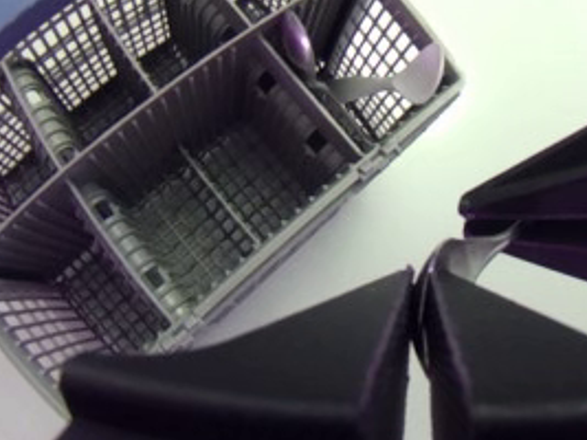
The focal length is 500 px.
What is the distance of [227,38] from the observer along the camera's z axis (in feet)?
0.74

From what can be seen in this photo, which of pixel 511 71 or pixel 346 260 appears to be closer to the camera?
pixel 346 260

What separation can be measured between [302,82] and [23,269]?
0.17m

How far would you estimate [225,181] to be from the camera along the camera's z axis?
290 mm

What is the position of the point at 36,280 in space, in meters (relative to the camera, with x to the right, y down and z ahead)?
(-0.146, 0.037, 0.253)

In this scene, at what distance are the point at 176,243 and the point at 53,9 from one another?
0.20m

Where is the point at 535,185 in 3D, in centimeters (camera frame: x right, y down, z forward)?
(6.1, -0.8, 11.6)

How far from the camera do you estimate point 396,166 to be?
318mm

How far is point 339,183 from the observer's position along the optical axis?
18.8 centimetres

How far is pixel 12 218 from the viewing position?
17.2cm

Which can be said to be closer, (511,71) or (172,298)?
(172,298)

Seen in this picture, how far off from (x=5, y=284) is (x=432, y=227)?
25.4 cm

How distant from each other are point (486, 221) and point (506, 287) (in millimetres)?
210

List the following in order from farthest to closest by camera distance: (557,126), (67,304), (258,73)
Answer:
(557,126) > (67,304) > (258,73)

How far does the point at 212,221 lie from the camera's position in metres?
0.29

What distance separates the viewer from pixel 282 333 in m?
0.07

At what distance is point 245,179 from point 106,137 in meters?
0.12

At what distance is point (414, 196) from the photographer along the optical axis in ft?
1.04

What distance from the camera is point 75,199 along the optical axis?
192mm

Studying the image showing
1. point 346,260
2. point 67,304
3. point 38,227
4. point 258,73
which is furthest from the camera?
point 346,260

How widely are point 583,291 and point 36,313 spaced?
0.35m

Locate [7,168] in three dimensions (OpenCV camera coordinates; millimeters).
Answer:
(-179, -25, 272)

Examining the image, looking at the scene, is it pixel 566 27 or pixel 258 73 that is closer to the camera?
pixel 258 73
